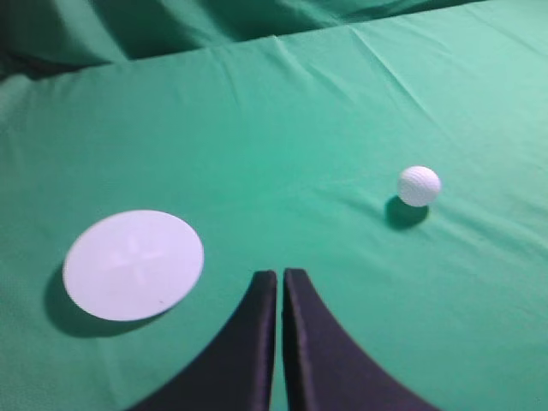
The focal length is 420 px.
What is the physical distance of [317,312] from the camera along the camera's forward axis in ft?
0.299

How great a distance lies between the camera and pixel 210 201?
0.440 m

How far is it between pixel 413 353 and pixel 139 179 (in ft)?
1.066

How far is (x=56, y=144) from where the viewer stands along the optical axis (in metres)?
0.523

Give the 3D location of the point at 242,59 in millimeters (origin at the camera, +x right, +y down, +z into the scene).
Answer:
(-49, -205, 655)

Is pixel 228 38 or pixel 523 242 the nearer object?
pixel 523 242

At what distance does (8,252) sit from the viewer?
0.403 metres

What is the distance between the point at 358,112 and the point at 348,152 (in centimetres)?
8.1

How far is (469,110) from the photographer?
1.735 ft

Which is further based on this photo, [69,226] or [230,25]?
[230,25]

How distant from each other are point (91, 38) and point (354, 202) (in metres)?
0.484

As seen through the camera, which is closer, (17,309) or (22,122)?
(17,309)

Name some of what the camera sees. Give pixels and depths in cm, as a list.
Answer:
- plate (134, 265): 37.8 cm
- green tabletop (282, 128): 52.3 cm
- ball (419, 185): 39.5 cm

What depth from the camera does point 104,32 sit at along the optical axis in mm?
656

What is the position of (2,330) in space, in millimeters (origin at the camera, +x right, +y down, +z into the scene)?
(-222, 113, 346)

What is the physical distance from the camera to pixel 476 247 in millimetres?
383

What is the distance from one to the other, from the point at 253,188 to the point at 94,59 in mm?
388

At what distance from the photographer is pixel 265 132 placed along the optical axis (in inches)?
20.50
